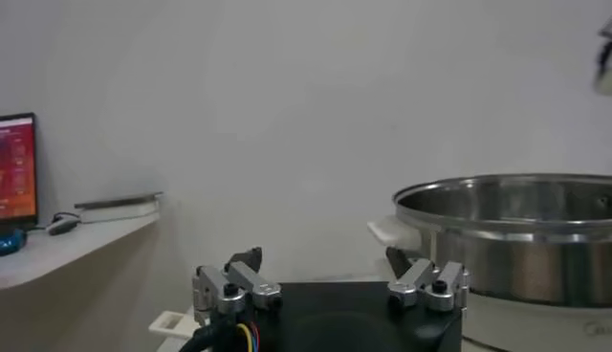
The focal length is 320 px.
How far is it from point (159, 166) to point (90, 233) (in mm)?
195

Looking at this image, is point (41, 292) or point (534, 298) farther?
point (41, 292)

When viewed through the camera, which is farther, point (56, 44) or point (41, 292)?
point (41, 292)

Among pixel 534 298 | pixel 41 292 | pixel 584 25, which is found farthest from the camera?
pixel 41 292

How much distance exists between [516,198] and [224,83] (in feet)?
1.901

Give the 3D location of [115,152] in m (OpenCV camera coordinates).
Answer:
(-0.418, -0.063, 0.686)

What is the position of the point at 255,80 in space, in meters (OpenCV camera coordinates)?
(-0.106, -0.211, 0.663)

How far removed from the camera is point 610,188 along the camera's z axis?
1.296 feet

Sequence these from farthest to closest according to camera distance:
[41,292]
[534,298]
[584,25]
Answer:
[41,292]
[584,25]
[534,298]

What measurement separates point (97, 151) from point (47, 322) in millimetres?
428

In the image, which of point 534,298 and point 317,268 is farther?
point 317,268

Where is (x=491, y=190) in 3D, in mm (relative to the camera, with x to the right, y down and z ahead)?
(296, 15, 502)

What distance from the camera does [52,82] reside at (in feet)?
2.200

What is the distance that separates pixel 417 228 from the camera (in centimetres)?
34.0

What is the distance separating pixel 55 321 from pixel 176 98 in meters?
0.600

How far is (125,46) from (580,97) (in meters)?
0.963

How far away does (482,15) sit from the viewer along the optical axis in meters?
0.640

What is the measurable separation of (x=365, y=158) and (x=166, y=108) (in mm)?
439

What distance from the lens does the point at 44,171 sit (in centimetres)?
69.2

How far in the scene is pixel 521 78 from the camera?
0.653 meters

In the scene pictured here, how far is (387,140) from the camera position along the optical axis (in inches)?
26.49

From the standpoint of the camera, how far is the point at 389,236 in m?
0.355

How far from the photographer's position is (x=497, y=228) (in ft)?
0.911
